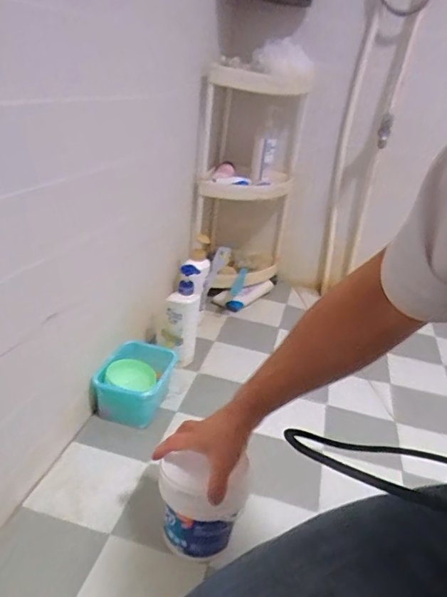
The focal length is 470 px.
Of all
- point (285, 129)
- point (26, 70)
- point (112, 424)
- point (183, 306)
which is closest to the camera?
point (26, 70)

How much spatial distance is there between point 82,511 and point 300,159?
3.699ft

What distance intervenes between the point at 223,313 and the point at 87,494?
2.408ft

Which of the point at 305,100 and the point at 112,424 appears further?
the point at 305,100

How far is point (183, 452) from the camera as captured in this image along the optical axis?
650 mm

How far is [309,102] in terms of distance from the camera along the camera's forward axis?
4.489 ft

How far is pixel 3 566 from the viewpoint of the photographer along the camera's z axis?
639 millimetres

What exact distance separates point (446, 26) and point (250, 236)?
0.786 meters

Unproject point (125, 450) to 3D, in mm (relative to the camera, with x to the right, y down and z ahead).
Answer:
(-182, 283, 870)

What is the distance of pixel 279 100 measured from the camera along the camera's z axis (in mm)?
1358

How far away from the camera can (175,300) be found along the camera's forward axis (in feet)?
3.480

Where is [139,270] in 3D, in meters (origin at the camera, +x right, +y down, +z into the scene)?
(-0.192, -0.064, 1.062)

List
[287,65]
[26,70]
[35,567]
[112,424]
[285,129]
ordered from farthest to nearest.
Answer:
[285,129]
[287,65]
[112,424]
[35,567]
[26,70]

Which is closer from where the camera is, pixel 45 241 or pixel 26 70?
pixel 26 70

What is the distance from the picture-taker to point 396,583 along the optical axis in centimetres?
33.5

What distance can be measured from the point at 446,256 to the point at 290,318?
1.119 metres

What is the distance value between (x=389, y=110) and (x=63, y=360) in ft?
3.645

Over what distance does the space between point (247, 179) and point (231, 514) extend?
101.6 centimetres

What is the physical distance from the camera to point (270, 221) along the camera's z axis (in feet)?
5.211

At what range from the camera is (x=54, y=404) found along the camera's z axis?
782 mm

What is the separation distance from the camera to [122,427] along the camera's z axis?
3.029ft

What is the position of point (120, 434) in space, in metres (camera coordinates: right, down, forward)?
(-0.200, 0.264, 0.910)

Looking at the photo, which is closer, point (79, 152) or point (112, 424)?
point (79, 152)
